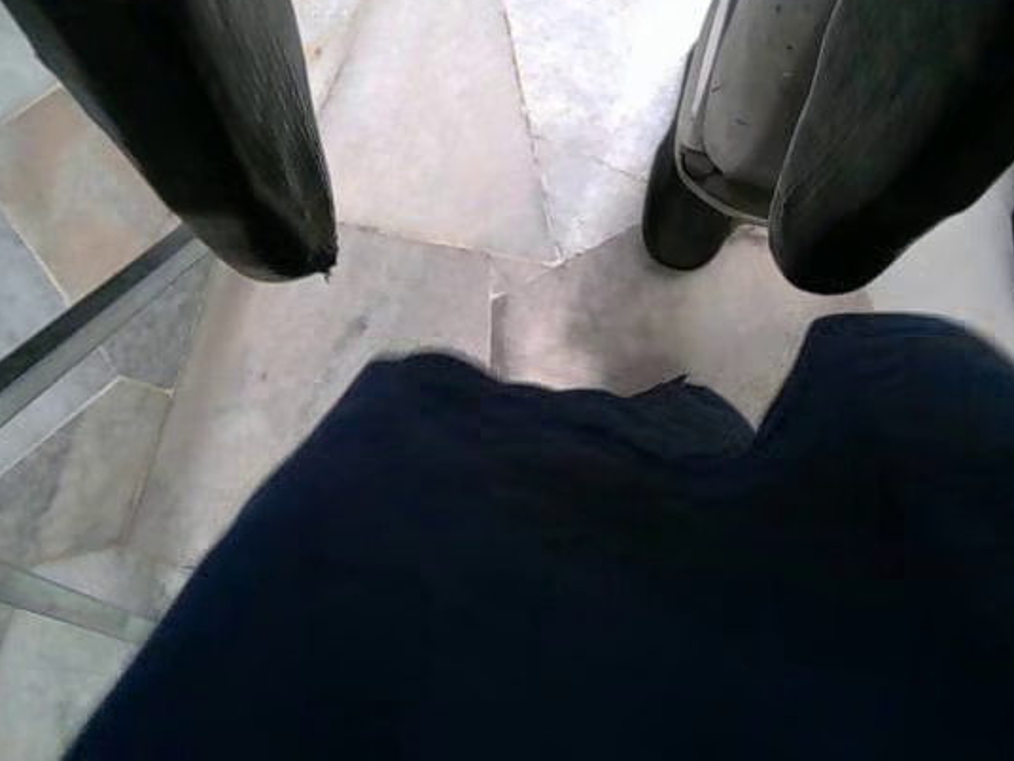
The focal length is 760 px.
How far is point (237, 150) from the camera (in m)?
0.069
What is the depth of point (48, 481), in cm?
63.5
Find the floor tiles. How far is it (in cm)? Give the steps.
Location: (447, 97)
Endpoints: (331, 91), (513, 53)
Size in the image = √((513 - 331)² + (91 - 53)²) = 186 px
True size ≈ 15.1 cm
Distance from the camera = focal length × true size / size in the image = 760 × 15.1 / 186 = 61.7 cm
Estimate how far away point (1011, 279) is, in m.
0.568
